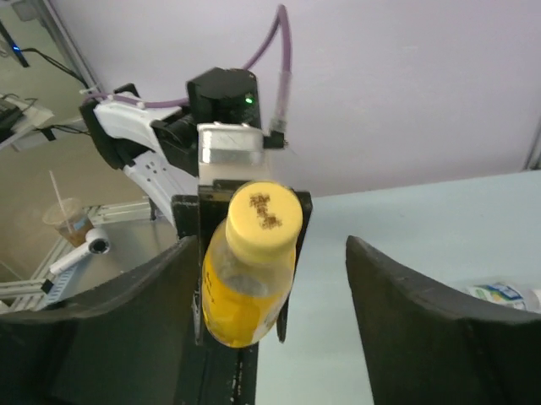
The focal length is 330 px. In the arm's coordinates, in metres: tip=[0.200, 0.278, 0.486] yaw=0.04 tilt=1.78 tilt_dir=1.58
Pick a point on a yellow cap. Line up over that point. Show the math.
Yellow cap: pixel (264, 224)
Where the gripper would land: (271, 241)
Gap right in the picture: about 0.002 m
Gap up in the picture: about -0.011 m (measured in the arm's xy plane; from this camera angle, the point appears above the landing spot)
Picture right, in the arm's axes = (cos(yaw), sin(yaw)) = (cos(0.04), sin(0.04)) = (0.999, 0.040)
Picture up, in the arm's axes = (-sin(yaw), cos(yaw)) = (-0.040, 0.999)
Move = gap right * picture right + gap up * picture up = 0.002 * (0.999, 0.040) + (-0.011) * (-0.040, 0.999) = (0.002, -0.011) m
New position = tip + move = (0.200, 0.278) + (0.002, -0.011) = (0.202, 0.267) m
Length of the move = sqrt(0.002^2 + (-0.011)^2) = 0.011 m
Already lined up (within 0.02 m)? 0.011 < 0.02, so yes
